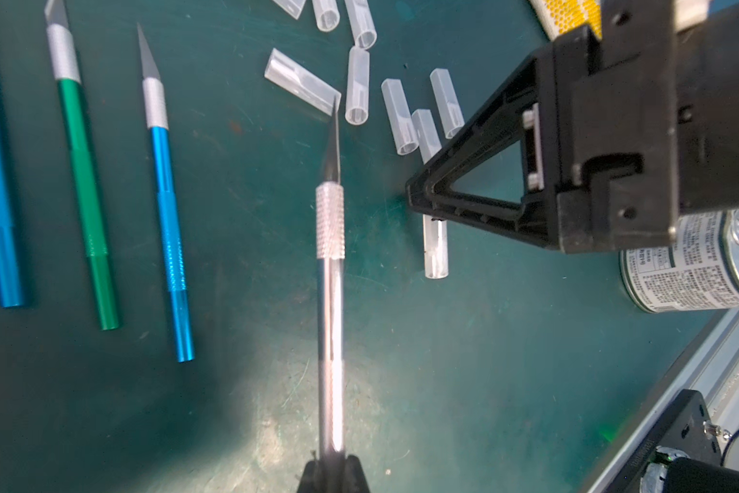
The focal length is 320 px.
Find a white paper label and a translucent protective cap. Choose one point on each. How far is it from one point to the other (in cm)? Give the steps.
White paper label: at (679, 276), depth ~ 23.7 cm
Translucent protective cap: at (357, 77), depth ~ 17.8 cm
Difference in the image plane ~ 26.2 cm
Depth difference = 23.7 - 17.8 = 5.9 cm
Distance = sqrt(difference in the image plane**2 + depth difference**2) = sqrt(26.2**2 + 5.9**2) = 26.9 cm
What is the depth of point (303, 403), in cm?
15.6
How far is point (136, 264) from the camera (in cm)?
13.4
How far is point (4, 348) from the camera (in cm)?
11.6
